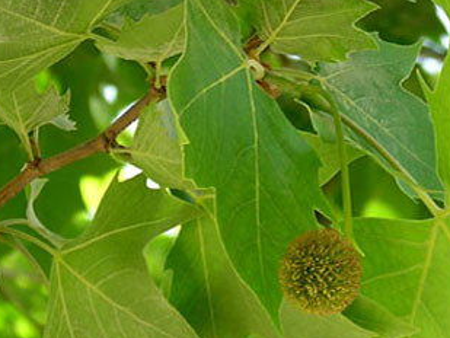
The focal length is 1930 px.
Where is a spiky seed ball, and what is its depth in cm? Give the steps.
Position in the image: (321, 271)
Endpoints: (318, 230), (324, 313)
Span in the image = √((324 - 318)² + (313 - 230)²) = 83 px
Actual span ≈ 2.7 cm
Depth = focal length × actual span / span in the image = 1930 × 2.7 / 83 = 62.8 cm
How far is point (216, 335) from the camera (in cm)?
65.3
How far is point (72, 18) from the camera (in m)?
0.620
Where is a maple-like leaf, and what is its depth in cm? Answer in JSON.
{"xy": [114, 300], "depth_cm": 65.3}
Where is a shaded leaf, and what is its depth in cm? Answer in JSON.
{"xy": [246, 140], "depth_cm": 59.3}
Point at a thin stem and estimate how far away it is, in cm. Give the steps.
Position in the image: (342, 168)
Endpoints: (328, 92), (351, 239)
Span in the image = √((351 - 328)² + (239 - 92)²) = 149 px
Actual span ≈ 5.0 cm
Depth = focal length × actual span / span in the image = 1930 × 5.0 / 149 = 64.8 cm
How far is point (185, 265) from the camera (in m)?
0.665
